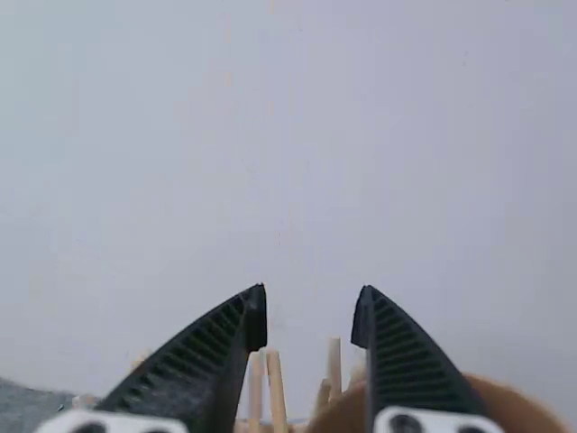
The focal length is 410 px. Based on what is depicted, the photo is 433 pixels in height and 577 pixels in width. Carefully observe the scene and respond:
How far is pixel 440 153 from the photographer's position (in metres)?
0.279

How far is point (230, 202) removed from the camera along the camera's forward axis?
33.3 centimetres

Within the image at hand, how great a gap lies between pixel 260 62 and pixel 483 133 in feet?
0.529

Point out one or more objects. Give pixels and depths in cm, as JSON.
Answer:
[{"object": "pale wall", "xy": [289, 135], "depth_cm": 30.6}]

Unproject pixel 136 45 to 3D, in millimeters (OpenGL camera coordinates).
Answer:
(-112, 127, -311)

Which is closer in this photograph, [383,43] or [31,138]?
[383,43]

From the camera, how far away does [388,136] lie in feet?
0.939

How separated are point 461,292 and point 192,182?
222 millimetres

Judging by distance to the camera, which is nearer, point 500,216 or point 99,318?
point 500,216

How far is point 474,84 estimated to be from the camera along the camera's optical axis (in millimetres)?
264

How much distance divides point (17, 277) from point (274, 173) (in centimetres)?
28.6

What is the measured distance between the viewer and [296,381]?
0.362 m

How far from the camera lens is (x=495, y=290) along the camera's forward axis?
28.8 cm

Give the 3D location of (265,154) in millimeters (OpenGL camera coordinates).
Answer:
(-15, 45, -315)

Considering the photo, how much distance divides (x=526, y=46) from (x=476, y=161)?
7.4 cm

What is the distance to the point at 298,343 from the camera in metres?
0.351

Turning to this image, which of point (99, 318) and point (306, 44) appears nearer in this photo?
point (306, 44)

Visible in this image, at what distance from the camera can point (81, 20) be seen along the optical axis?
1.023ft
